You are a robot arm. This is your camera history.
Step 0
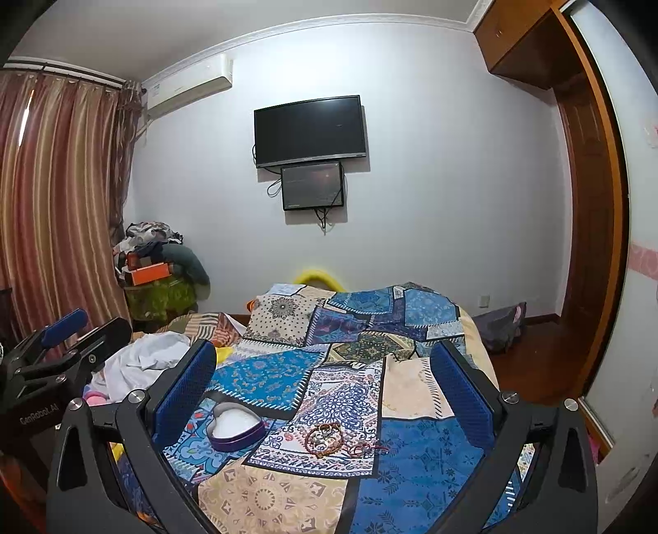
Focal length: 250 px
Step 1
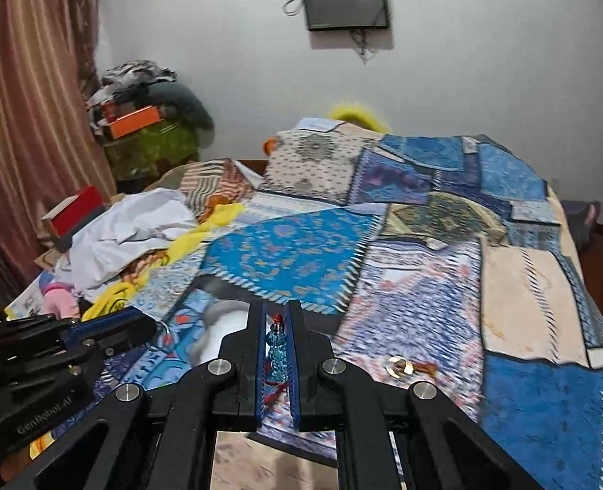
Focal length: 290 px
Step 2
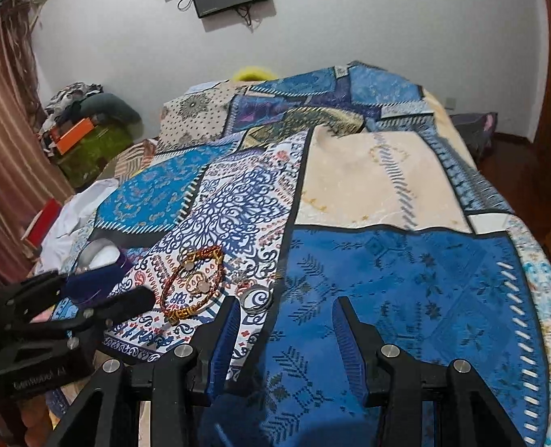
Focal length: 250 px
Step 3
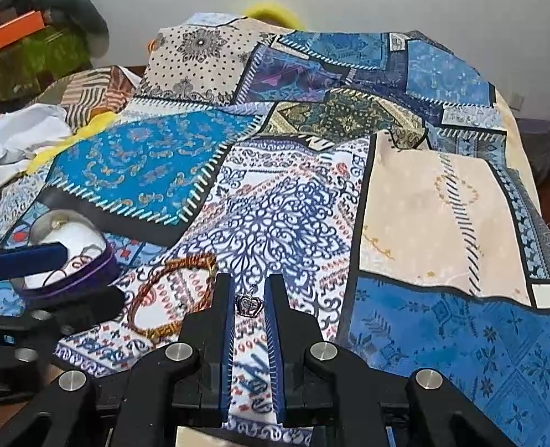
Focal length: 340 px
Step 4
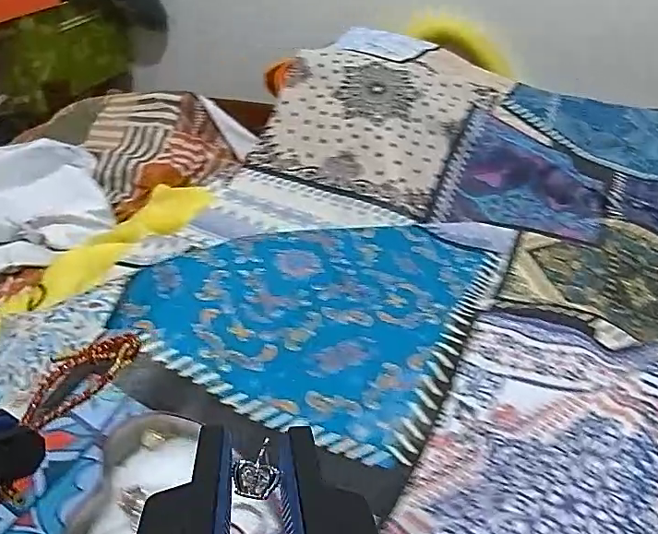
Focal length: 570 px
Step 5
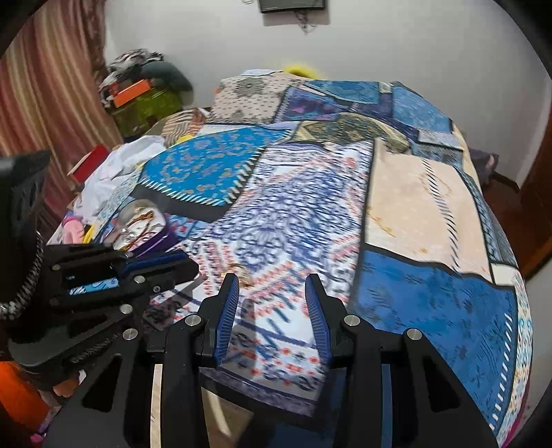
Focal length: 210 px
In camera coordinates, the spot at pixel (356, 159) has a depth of 0.22 m.
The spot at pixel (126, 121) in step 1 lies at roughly 1.25 m from the camera.
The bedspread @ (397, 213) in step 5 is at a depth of 0.19 m.
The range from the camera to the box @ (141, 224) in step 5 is 0.24 m.
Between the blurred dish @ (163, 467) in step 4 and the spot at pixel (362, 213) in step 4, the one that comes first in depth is the blurred dish @ (163, 467) in step 4.
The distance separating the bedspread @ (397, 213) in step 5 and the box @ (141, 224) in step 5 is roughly 0.30 m.
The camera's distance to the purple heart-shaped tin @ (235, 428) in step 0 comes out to 0.36 m.
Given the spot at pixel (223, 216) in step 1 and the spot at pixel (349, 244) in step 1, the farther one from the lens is the spot at pixel (223, 216) in step 1.
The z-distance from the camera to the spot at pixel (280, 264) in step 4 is 0.41 m.
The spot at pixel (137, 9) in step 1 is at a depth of 1.25 m.
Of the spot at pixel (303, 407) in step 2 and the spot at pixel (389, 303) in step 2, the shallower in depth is the spot at pixel (303, 407) in step 2.
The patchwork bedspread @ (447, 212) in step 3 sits 0.30 m from the camera.
